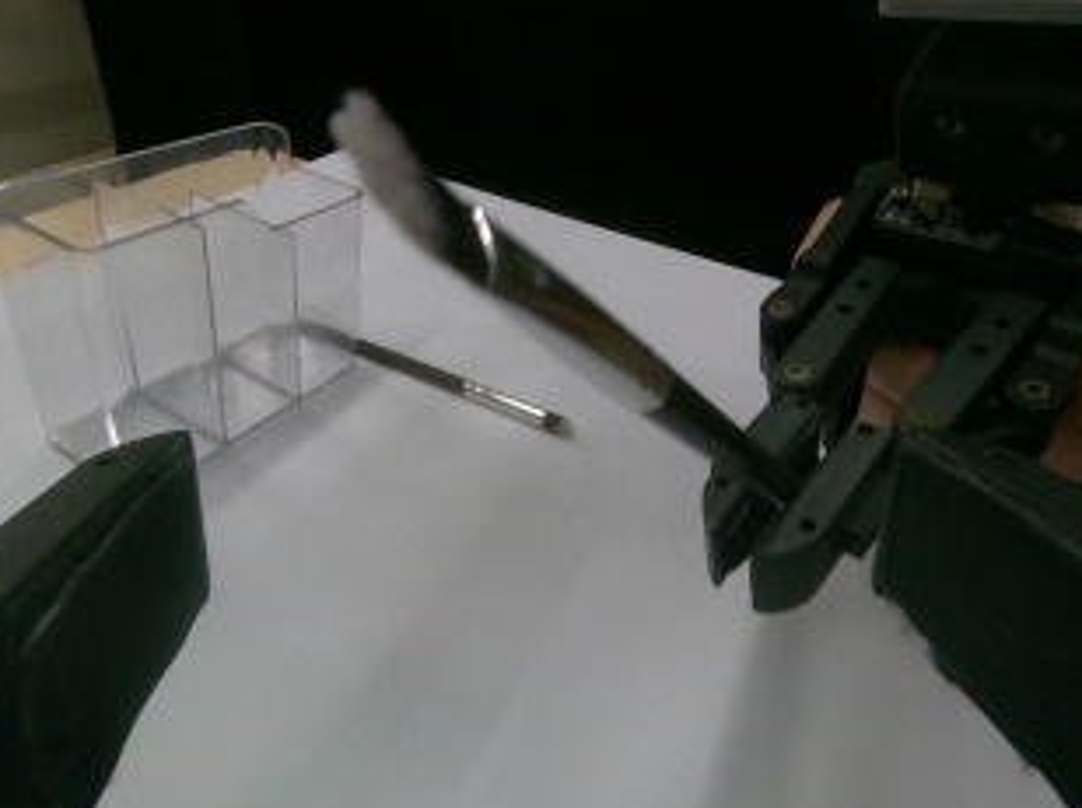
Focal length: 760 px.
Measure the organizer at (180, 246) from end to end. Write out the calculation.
Real size ≈ 13.1 cm
Endpoints: (18, 338), (359, 259)
Size in pixels = √((359 - 18)² + (338 - 259)²) = 350 px
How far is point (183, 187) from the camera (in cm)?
30.2
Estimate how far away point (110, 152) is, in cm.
158.6
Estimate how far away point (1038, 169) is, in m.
0.183
